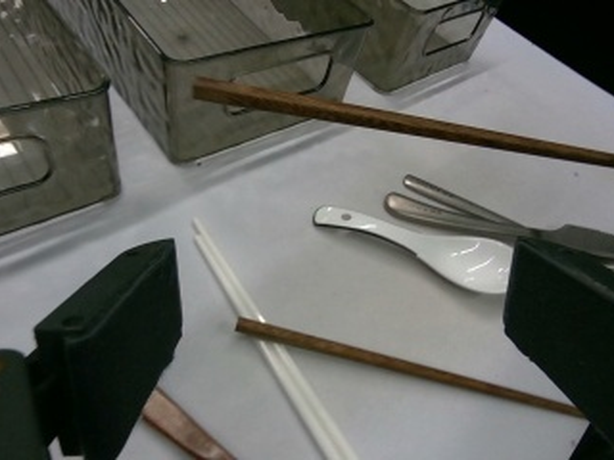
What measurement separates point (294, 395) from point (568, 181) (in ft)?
1.016

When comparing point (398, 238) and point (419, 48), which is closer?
point (398, 238)

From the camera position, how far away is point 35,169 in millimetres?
242

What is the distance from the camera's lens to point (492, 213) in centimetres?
30.6

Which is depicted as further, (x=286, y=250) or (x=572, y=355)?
(x=286, y=250)

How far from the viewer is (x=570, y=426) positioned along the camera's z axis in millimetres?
227

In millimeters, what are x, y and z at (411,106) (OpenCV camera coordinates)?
(94, -111, 372)

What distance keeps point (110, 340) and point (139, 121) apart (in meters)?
0.252

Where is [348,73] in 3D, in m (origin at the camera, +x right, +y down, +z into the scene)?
(0.031, -0.116, 0.310)

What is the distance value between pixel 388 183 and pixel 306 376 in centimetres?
15.8

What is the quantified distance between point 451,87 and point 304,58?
20.5 cm

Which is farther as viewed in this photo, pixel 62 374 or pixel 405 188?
pixel 405 188

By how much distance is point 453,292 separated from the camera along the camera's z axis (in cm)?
26.2

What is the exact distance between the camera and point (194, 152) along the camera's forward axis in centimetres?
27.0

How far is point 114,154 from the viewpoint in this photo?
22.3 centimetres

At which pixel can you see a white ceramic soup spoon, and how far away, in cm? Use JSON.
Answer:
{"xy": [442, 255], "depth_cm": 26.4}

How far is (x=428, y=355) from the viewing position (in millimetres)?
233

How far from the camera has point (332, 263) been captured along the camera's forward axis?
255 mm
